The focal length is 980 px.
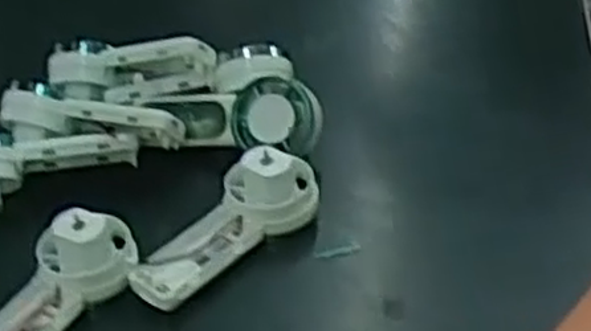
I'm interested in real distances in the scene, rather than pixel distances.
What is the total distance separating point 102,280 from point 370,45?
23.8cm

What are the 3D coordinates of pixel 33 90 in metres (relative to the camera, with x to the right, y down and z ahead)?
(-0.122, -0.035, 0.451)

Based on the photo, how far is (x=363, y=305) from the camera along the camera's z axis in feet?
1.25

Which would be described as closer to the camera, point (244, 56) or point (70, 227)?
point (70, 227)

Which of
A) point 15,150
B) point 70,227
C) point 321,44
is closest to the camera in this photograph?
point 70,227

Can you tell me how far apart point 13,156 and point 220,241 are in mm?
102

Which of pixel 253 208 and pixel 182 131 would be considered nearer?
pixel 253 208

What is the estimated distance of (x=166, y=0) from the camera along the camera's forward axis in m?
0.66

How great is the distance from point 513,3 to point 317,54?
0.389 ft

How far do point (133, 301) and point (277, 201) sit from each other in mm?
72

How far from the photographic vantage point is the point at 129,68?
0.48m

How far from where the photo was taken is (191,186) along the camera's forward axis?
0.45 metres

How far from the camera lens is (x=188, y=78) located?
1.541ft

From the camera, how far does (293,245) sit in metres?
0.41

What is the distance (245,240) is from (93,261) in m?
0.06

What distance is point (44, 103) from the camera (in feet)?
1.47

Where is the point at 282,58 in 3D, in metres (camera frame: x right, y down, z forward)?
(-0.006, -0.051, 0.467)

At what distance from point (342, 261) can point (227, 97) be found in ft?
0.34

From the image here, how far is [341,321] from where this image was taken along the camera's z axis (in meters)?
0.38

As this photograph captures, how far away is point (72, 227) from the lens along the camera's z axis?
38.7 cm

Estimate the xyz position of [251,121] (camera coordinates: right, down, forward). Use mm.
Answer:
(-20, -20, 449)

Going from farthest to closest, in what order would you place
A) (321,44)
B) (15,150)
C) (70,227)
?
(321,44)
(15,150)
(70,227)
